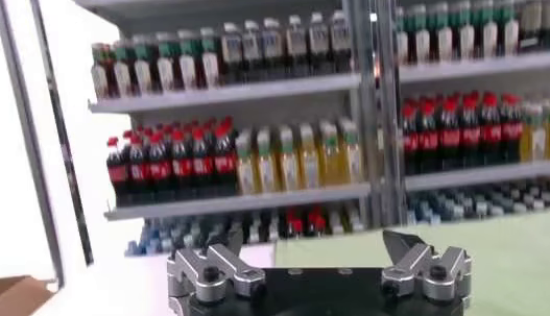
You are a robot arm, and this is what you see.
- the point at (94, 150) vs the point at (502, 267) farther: The point at (94, 150).
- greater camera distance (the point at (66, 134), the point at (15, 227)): The point at (15, 227).
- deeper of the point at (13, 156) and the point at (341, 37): The point at (13, 156).
